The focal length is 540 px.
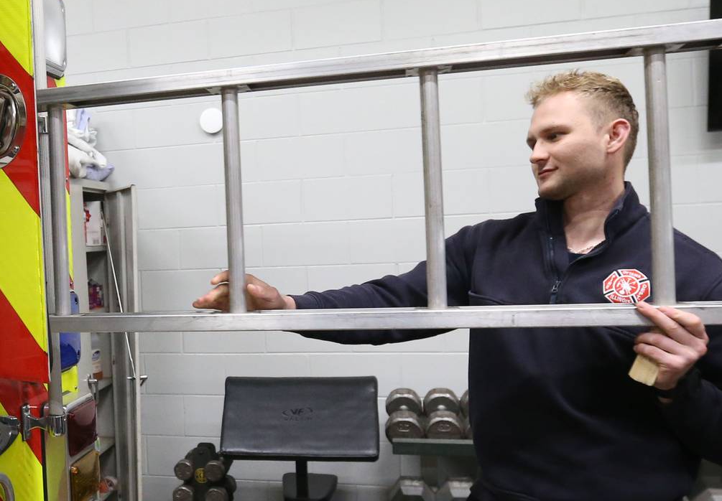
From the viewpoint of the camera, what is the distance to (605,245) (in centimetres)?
112

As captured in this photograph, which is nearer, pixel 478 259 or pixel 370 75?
pixel 370 75

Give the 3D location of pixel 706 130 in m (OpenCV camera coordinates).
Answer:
(1.40, -0.49, 2.26)

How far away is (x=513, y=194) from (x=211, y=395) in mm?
1686

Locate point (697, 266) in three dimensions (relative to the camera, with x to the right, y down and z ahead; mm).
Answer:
(621, 27, 1044)

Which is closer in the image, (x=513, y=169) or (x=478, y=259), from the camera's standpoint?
(x=478, y=259)

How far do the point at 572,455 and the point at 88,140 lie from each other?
2.33 metres

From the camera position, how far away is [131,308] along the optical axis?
246 centimetres

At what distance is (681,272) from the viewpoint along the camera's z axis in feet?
3.40

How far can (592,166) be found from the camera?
43.4 inches

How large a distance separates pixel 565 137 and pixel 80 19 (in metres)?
2.50

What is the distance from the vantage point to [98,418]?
265 cm

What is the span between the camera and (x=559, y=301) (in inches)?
43.6

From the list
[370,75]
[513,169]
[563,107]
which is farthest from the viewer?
[513,169]

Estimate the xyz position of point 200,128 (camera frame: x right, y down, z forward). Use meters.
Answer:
(-0.77, -0.58, 2.53)

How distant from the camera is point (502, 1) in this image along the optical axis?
7.57 feet

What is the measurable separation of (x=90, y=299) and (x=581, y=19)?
2513mm

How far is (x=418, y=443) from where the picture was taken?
2.15 metres

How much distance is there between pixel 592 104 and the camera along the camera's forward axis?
3.59ft

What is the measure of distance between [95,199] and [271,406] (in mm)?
1268

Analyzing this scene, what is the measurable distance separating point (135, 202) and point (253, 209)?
21.0 inches

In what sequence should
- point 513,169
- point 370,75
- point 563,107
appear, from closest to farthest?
1. point 370,75
2. point 563,107
3. point 513,169

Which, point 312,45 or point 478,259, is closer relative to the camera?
point 478,259
